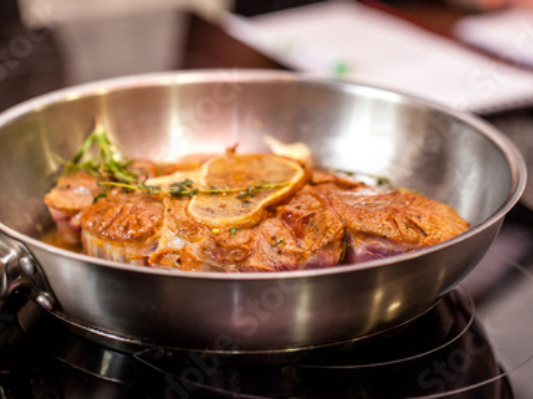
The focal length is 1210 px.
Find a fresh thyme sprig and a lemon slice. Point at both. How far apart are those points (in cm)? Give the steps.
Fresh thyme sprig: pixel (127, 180), depth ≈ 57.6 cm
Lemon slice: pixel (237, 186), depth ≈ 55.9 cm
Offset across the image ≈ 5.2 cm
Depth offset = 57.6 − 55.9 = 1.7 cm
Straight-line distance = √(offset across the image² + depth offset²) = √(5.2² + 1.7²) = 5.5 cm
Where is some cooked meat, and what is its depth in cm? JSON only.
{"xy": [246, 215], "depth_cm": 52.7}
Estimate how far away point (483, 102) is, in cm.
76.3
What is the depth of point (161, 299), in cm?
46.9
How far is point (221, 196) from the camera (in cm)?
54.4
